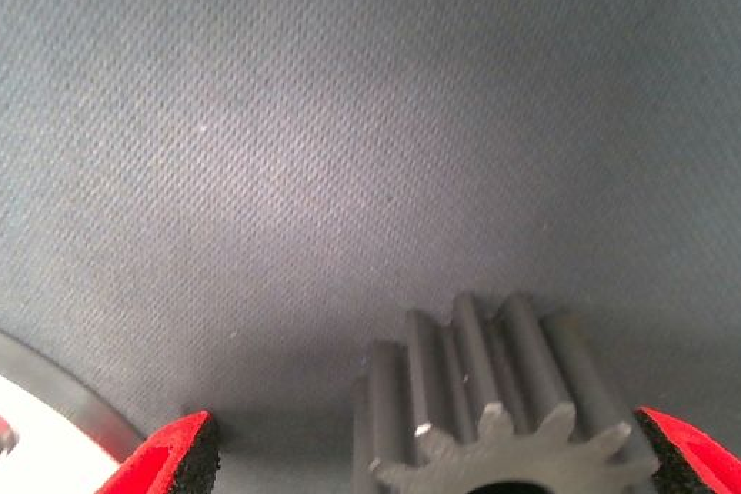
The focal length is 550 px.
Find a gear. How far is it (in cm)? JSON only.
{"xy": [494, 474], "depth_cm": 7.3}
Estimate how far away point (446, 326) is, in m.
0.088
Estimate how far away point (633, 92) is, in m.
0.071
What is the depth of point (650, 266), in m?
0.084
